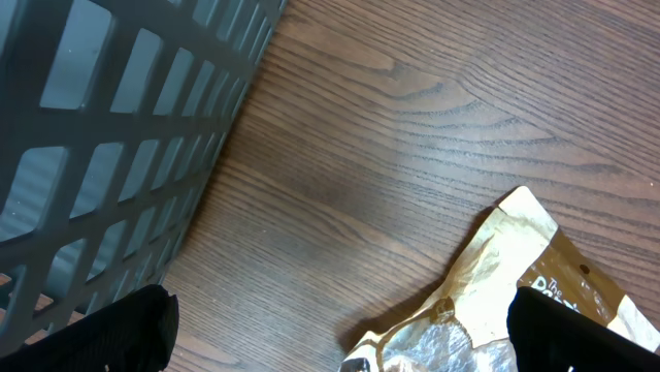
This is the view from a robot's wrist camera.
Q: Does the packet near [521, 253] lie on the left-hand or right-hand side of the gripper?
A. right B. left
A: A
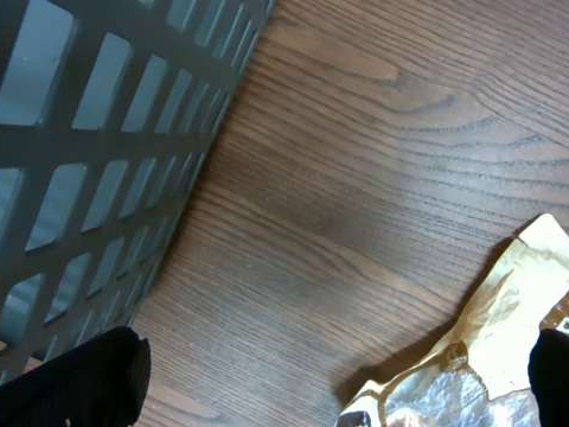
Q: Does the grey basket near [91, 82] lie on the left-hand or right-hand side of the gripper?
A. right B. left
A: B
